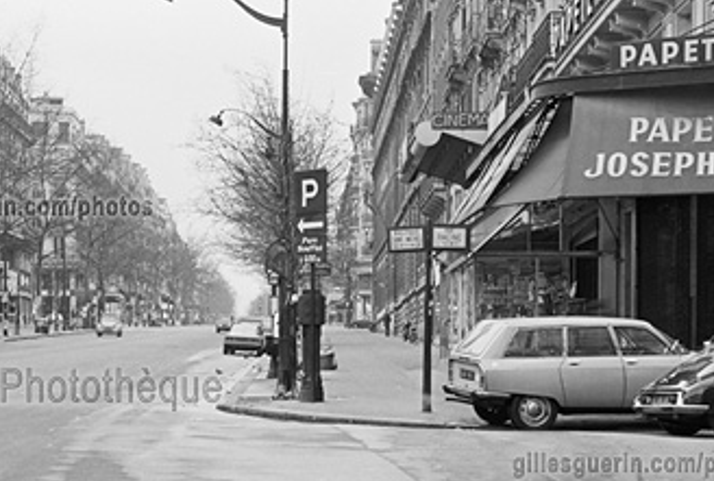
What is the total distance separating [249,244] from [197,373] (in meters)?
37.0

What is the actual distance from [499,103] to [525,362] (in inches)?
953

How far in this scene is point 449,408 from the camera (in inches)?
944

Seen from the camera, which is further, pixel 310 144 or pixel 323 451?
pixel 310 144

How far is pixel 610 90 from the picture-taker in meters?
24.1

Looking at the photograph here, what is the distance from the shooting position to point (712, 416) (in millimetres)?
18286

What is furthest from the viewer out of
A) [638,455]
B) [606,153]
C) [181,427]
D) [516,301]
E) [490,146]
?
[516,301]

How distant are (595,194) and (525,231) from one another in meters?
8.24

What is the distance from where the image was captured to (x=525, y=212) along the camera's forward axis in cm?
2951

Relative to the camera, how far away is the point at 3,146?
258 ft

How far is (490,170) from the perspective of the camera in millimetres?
29628

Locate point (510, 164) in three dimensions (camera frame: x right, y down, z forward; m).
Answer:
(2.72, -1.35, 26.91)

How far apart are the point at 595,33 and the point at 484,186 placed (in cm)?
434

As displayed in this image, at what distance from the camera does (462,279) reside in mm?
54357

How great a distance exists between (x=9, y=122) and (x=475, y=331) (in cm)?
5963

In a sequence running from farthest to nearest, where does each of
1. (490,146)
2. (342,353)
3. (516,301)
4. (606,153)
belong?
(342,353) > (516,301) > (490,146) > (606,153)

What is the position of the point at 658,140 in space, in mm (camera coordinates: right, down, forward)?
(4636, -1539, 23531)

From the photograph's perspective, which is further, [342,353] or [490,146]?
[342,353]

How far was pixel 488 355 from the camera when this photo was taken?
20309mm

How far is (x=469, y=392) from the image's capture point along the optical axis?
811 inches

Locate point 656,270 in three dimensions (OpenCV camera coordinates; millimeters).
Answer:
(5631, 583, 28701)

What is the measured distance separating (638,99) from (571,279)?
36.5 feet

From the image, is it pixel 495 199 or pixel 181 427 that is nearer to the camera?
pixel 181 427
